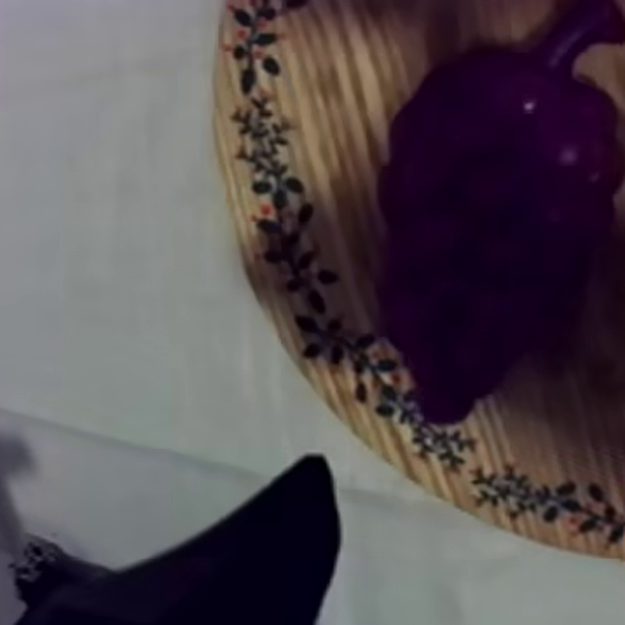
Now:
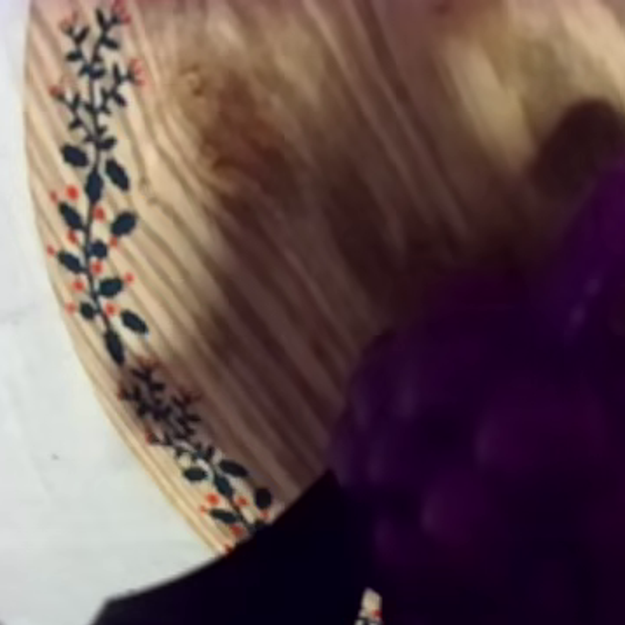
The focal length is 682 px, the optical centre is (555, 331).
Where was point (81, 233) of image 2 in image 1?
[263, 3]
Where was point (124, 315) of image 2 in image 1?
[269, 61]
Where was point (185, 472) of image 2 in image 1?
[258, 186]
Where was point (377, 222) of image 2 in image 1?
[458, 36]
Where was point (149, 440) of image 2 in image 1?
[241, 157]
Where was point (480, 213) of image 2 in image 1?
[518, 42]
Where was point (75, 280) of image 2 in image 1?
[244, 32]
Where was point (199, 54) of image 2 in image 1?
out of view
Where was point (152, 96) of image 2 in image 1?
out of view
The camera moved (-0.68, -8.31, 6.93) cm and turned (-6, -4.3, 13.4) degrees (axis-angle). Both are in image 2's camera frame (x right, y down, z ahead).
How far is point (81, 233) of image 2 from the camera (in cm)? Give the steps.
Same point in image 1: (263, 3)
Lens distortion: too large to triangulate
Depth by eye ~ 11.6 cm
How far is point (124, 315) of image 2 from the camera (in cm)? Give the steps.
Same point in image 1: (269, 61)
Lens distortion: too large to triangulate
Depth by eye ~ 12.5 cm
